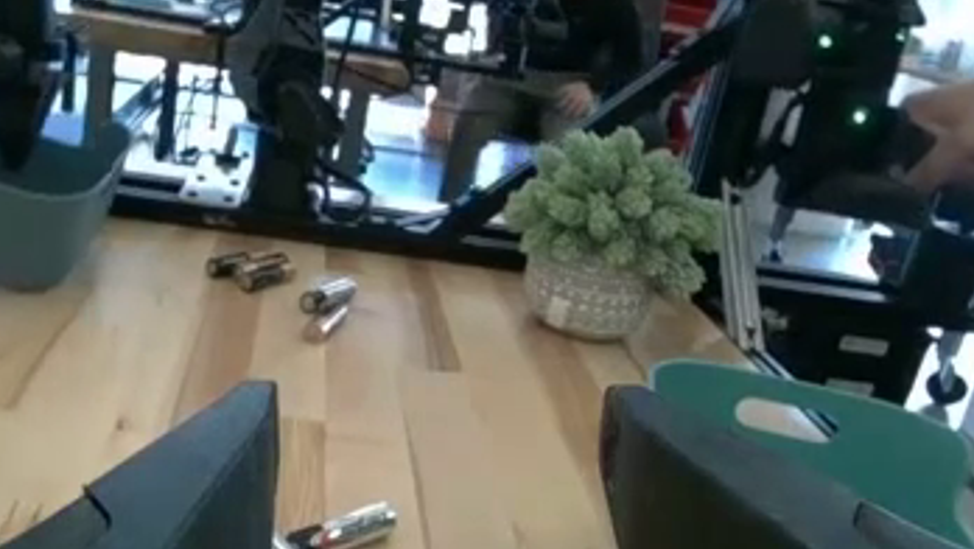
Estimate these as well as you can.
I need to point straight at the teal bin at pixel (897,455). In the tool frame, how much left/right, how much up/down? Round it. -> 18 centimetres right, 12 centimetres down
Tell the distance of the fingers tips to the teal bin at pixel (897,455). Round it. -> 29 centimetres
